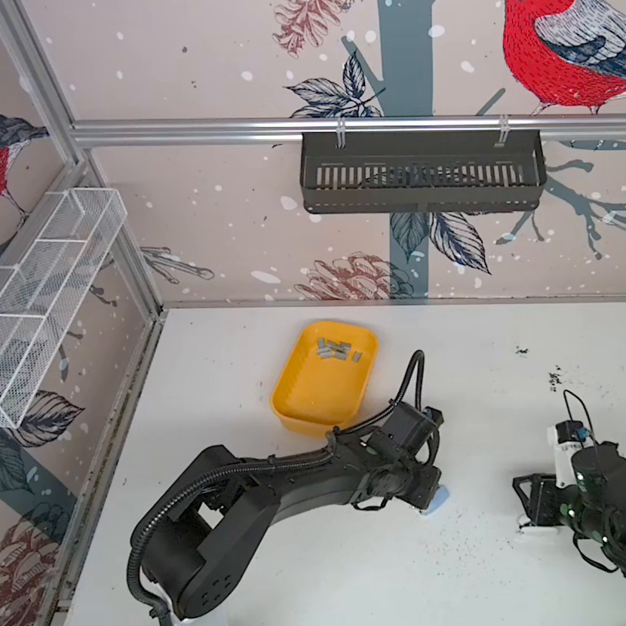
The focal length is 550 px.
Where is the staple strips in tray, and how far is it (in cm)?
(326, 348), 114.7 cm
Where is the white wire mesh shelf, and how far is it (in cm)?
(26, 302), 80.1 cm
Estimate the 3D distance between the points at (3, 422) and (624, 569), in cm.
74.8
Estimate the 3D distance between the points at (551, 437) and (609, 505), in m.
0.16
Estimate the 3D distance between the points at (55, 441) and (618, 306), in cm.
115.6
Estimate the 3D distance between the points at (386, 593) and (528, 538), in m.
0.24
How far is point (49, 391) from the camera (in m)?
0.92
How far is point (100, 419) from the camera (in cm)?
110.1
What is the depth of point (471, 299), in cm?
127.7
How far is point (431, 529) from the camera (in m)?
0.90
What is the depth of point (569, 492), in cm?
74.5
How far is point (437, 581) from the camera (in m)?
0.85
